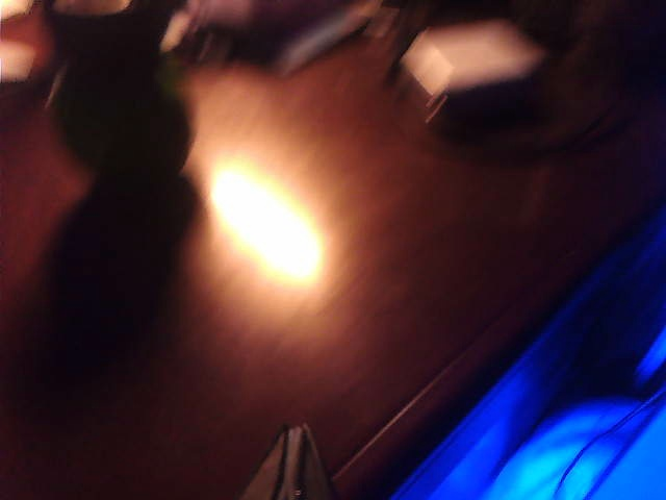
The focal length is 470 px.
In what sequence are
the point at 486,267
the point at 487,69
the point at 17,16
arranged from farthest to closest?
the point at 17,16, the point at 487,69, the point at 486,267

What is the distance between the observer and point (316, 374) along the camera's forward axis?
0.198 meters

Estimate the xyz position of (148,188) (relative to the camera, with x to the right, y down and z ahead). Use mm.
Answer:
(-121, -38, 302)

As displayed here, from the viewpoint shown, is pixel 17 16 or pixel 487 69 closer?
pixel 487 69

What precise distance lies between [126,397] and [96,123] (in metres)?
0.153

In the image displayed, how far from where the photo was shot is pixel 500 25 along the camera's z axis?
17.34 inches

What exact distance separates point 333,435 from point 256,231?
0.129 meters

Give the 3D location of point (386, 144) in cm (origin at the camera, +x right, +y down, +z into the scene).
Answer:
(3.4, -7.4, 33.5)

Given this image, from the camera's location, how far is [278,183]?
305mm

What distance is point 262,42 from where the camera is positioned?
0.476 metres

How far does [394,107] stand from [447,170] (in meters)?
0.096

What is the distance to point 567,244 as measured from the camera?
248 millimetres

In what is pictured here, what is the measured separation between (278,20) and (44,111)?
235mm

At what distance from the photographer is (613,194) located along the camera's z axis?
0.277 metres

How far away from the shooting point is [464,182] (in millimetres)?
296

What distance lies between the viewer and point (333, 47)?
1.589 feet

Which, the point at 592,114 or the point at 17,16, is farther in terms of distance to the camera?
the point at 17,16

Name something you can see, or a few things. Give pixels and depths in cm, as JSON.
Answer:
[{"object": "apple", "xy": [125, 125], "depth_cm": 26.7}]
